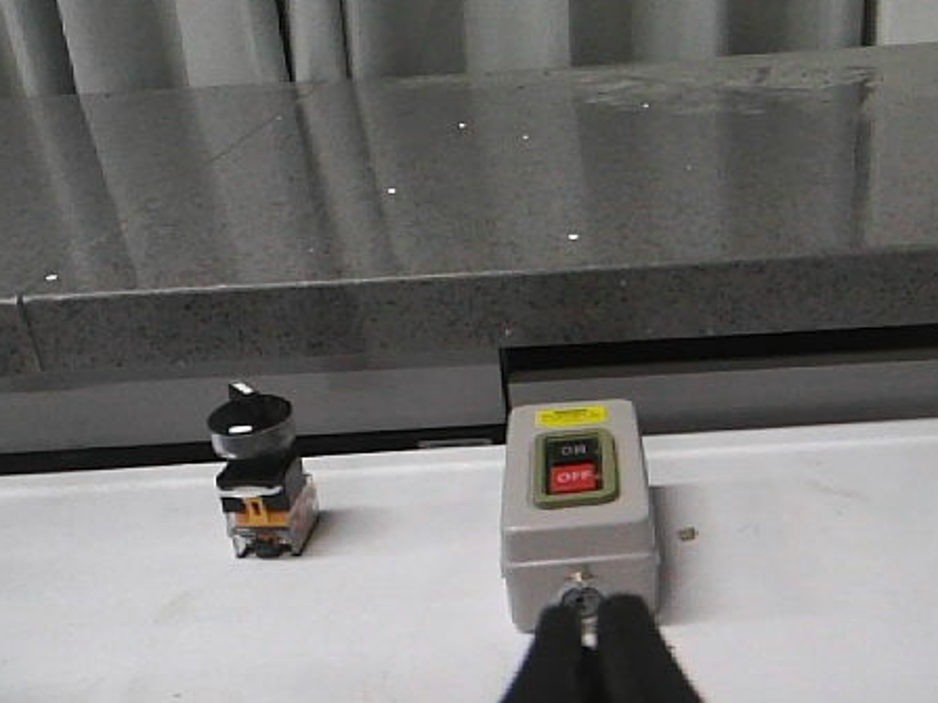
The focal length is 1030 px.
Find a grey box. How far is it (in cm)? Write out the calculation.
Position in the image: (580, 506)
Endpoints: (501, 523), (654, 497)
Size in pixels = sqrt((654 - 501)**2 + (523 - 497)**2) = 155 px
Actual size ~ 5.8 cm
Distance from the camera = focal length * actual size / size in pixels = 1030 * 5.8 / 155 = 38.5 cm
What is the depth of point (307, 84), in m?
1.000
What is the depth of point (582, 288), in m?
0.487
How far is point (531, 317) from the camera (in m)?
0.494
